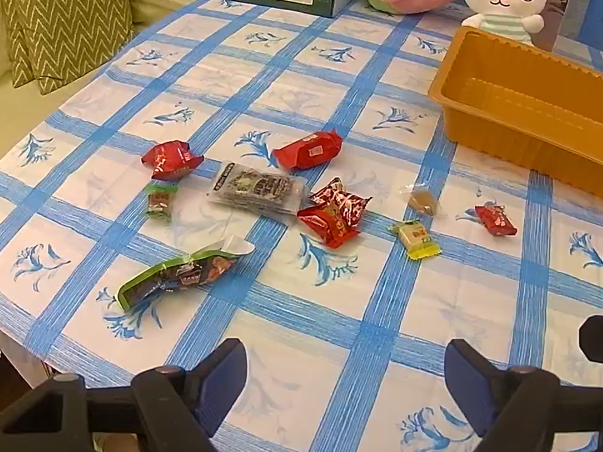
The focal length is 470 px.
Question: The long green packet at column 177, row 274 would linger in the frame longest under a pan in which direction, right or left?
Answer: left

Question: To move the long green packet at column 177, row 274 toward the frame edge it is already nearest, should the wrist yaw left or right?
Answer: right

